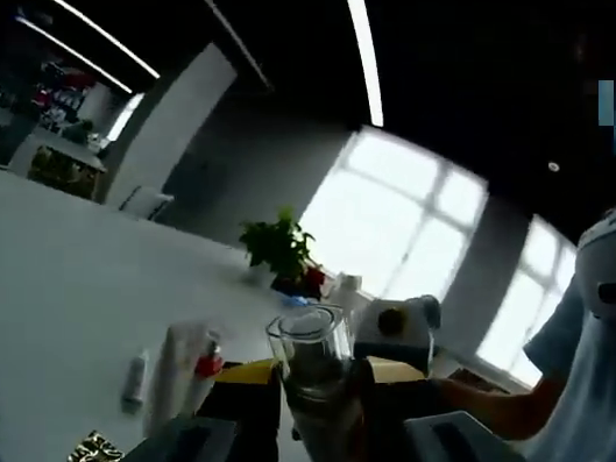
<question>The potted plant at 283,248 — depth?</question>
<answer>111.9 cm, roughly.</answer>
